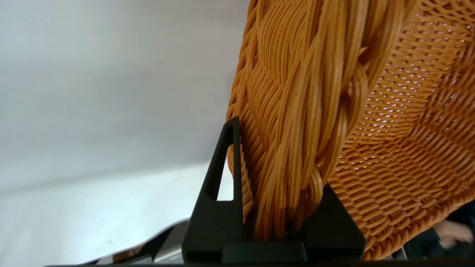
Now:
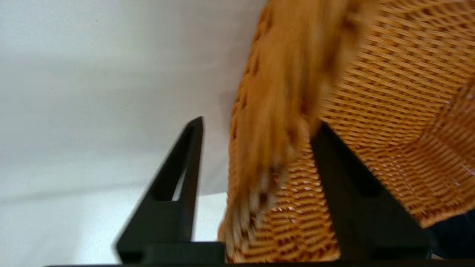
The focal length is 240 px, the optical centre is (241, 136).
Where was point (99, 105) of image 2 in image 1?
[63, 64]
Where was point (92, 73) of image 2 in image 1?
[52, 30]
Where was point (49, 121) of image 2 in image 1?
[16, 80]
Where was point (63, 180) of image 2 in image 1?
[39, 144]
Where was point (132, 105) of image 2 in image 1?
[96, 63]
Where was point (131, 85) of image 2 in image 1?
[91, 43]
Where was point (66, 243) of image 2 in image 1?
[51, 213]
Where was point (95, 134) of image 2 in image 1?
[64, 94]
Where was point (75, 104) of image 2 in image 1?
[40, 63]
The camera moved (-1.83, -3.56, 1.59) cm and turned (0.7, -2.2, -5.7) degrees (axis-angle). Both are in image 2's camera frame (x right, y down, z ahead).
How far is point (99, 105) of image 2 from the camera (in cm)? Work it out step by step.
In image 1: (63, 64)
Lens distortion: small
Without the rotation = (63, 64) rotated by (-0.7, 2.2, 5.7) degrees = (85, 53)
Parallax in y = 53 - 105 = -52 px
Pixels from centre = 53 - 136 = -83 px
Depth = (focal length × move down - pixels from centre × move ahead) / parallax = (240 × (-3.56) - (-83) × 1.59) / (-52) = (-854.4 - (-131.97)) / (-52) = -722.43 / (-52) = 13.9 cm
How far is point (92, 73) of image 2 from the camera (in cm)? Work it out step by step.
In image 1: (52, 30)
Lens distortion: small
Without the rotation = (52, 30) rotated by (-0.7, 2.2, 5.7) degrees = (78, 19)
Parallax in y = 19 - 73 = -54 px
Pixels from centre = 19 - 136 = -117 px
Depth = (focal length × move down - pixels from centre × move ahead) / parallax = (240 × (-3.56) - (-117) × 1.59) / (-54) = (-854.4 - (-186.03)) / (-54) = -668.37 / (-54) = 12.4 cm
